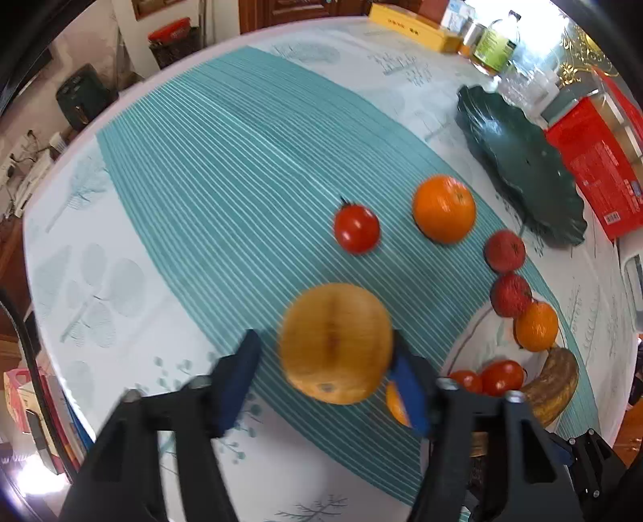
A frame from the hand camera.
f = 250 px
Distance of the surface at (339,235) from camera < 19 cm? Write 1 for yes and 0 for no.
1
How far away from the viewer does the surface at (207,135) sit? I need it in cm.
About 16.5 cm from the camera.
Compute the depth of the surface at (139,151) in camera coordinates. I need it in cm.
It's about 15.6 cm away.
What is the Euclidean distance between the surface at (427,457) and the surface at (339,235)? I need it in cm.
~15.5 cm
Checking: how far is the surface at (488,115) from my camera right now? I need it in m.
Roughly 0.220 m from the viewpoint.
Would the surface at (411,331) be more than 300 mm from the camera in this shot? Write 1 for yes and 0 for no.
0
